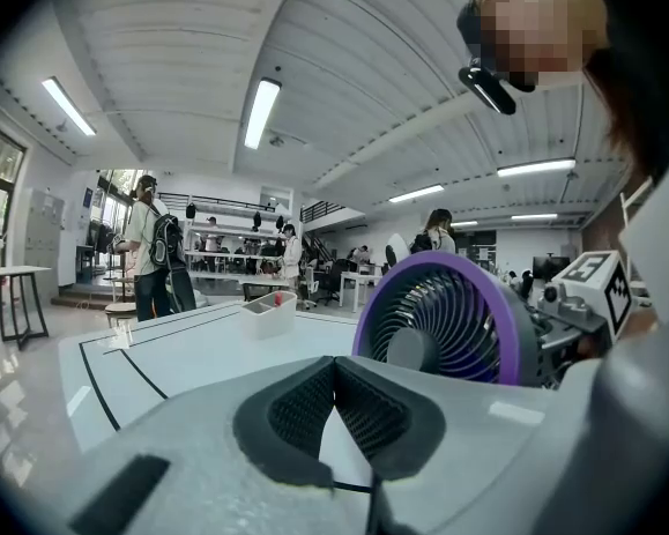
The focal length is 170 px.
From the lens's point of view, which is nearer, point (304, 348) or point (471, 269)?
point (471, 269)

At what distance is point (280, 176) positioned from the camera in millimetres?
3565

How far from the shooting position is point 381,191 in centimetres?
404.5

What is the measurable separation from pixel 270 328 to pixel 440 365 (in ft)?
1.168

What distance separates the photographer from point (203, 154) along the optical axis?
2415 mm

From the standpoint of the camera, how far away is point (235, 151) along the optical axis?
2.302 m

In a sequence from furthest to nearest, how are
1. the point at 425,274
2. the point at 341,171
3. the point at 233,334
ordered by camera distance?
the point at 341,171, the point at 233,334, the point at 425,274

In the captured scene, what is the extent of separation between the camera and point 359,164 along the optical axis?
2.776 m

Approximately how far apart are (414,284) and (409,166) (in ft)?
11.824

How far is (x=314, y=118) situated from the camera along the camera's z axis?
1930mm

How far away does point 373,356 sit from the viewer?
0.556 ft

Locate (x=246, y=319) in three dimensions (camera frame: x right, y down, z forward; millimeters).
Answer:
(-201, 120, 367)

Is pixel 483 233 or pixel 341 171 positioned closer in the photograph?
pixel 341 171

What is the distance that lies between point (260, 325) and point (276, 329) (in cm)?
4.8

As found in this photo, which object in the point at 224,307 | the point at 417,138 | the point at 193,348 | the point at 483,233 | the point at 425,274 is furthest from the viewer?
the point at 483,233

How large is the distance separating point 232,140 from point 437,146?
10.173 ft

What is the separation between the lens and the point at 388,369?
0.087 metres

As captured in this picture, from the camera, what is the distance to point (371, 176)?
3.388 m

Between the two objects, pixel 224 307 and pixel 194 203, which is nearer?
pixel 224 307

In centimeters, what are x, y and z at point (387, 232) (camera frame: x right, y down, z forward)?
(152.0, -99.6, 482.8)

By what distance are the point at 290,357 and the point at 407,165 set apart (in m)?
3.588

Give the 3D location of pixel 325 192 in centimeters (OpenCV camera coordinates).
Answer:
(-23.3, -190.8, 421.5)

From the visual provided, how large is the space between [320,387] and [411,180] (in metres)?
4.165
